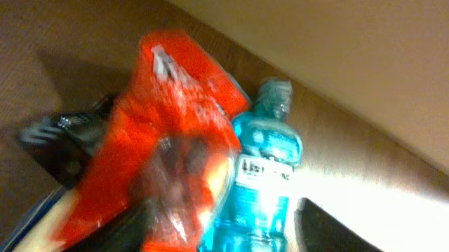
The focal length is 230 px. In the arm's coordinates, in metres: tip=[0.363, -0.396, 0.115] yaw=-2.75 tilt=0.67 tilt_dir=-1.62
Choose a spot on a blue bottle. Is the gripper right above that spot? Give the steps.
Blue bottle: at (247, 228)
Going straight down, the gripper lands at: (179, 183)
Offset right in the image ≈ 0.053 m
Offset up in the image ≈ -0.035 m
Image right, in the arm's axes = (cos(yaw), sin(yaw)) = (cos(-2.75), sin(-2.75)) = (-0.924, -0.382)
Image up, in the arm's axes = (-sin(yaw), cos(yaw)) = (0.382, -0.924)
Move = offset right × image right + offset up × image up = 0.053 × (-0.924, -0.382) + (-0.035) × (0.382, -0.924) = (-0.062, 0.012) m
Target = tip + move = (0.363, -0.396) + (-0.062, 0.012) = (0.301, -0.384) m
Distance to move = √((-0.062)² + 0.012²) = 0.063 m
Lined up (within 0.02 m)? 0.063 ≥ 0.02, so no
